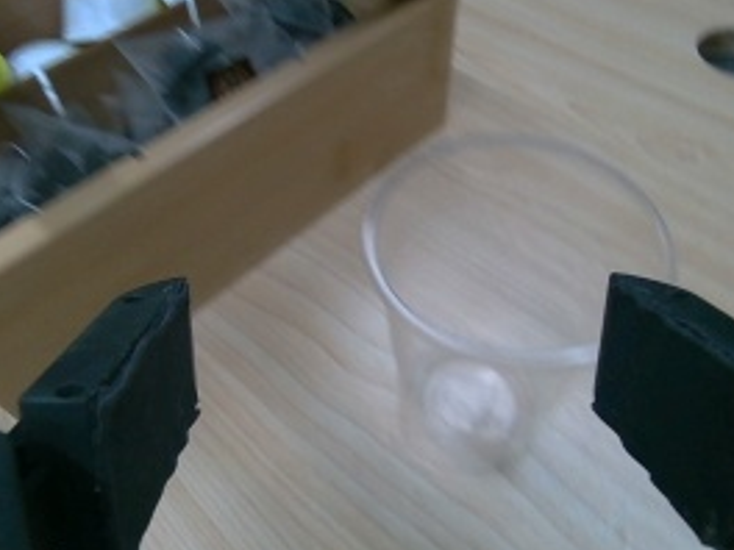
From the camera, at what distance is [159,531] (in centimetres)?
19.3

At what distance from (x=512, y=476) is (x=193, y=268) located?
13.5cm

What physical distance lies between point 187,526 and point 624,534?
0.14m

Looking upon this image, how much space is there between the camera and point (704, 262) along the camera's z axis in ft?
0.83

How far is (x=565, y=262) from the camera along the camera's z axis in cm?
25.2

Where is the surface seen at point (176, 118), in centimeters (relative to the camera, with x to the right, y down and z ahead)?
(-7.1, -5.9, 22.2)

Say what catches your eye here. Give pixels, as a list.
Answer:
- clear cup (512, 281)

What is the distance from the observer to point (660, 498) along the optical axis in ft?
0.65

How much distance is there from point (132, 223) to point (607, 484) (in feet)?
0.58

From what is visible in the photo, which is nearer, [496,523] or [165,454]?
[165,454]

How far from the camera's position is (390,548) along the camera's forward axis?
0.19m

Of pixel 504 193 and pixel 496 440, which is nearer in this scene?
pixel 496 440

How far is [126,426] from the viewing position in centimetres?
7.0

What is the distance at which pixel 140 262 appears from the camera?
0.665 feet

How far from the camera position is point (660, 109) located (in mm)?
311

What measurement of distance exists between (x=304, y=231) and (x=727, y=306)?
0.567ft

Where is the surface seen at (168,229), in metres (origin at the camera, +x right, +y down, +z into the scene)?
(-0.068, -0.016, 0.205)

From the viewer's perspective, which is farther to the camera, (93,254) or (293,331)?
(293,331)
